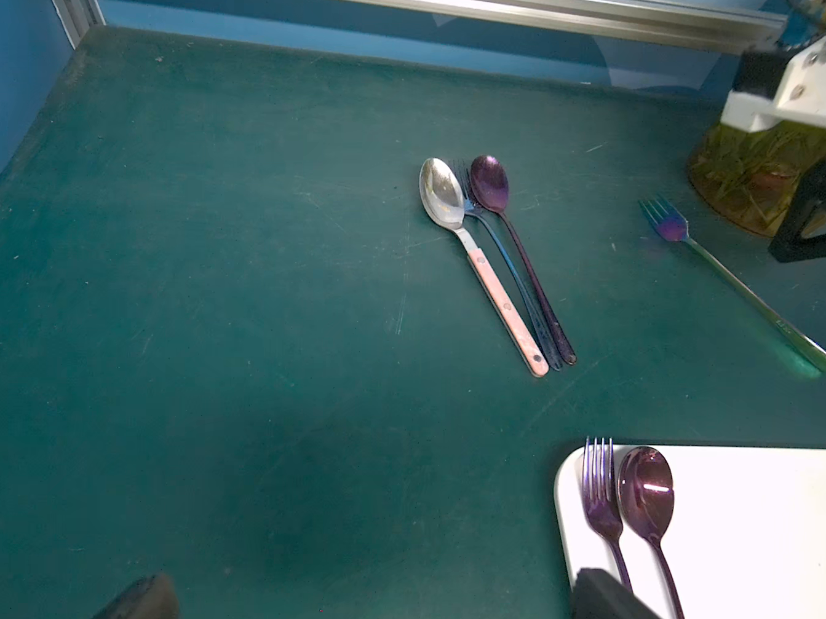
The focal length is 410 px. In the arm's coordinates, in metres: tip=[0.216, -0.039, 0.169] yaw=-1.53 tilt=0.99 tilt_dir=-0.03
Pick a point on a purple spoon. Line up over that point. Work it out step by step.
Purple spoon: at (486, 173)
Going straight down, the gripper lands at: (343, 583)
Gap right in the picture: about 0.119 m
Gap up in the picture: about 0.306 m
Picture right, in the arm's axes = (cos(yaw), sin(yaw)) = (cos(-1.53), sin(-1.53)) = (0.041, -0.999)
Picture up, in the arm's axes = (-sin(yaw), cos(yaw)) = (0.999, 0.041)
Move = gap right * picture right + gap up * picture up = 0.119 * (0.041, -0.999) + 0.306 * (0.999, 0.041) = (0.311, -0.106) m
Target = tip + move = (0.216, -0.039) + (0.311, -0.106) = (0.527, -0.145) m
Distance to move = sqrt(0.311^2 + (-0.106)^2) = 0.329 m
Lined up before the move (within 0.02 m)? 0.329 >= 0.02, so no
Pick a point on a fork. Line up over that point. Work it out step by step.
Fork: at (671, 224)
Going straight down, the gripper lands at: (343, 583)
Gap right in the picture: about 0.302 m
Gap up in the picture: about 0.280 m
Picture right, in the arm's axes = (cos(yaw), sin(yaw)) = (cos(-1.53), sin(-1.53)) = (0.041, -0.999)
Picture up, in the arm's axes = (-sin(yaw), cos(yaw)) = (0.999, 0.041)
Move = gap right * picture right + gap up * picture up = 0.302 * (0.041, -0.999) + 0.280 * (0.999, 0.041) = (0.292, -0.290) m
Target = tip + move = (0.216, -0.039) + (0.292, -0.290) = (0.508, -0.329) m
Distance to move = sqrt(0.292^2 + (-0.290)^2) = 0.412 m
Lined up before the move (within 0.02 m)? 0.412 >= 0.02, so no
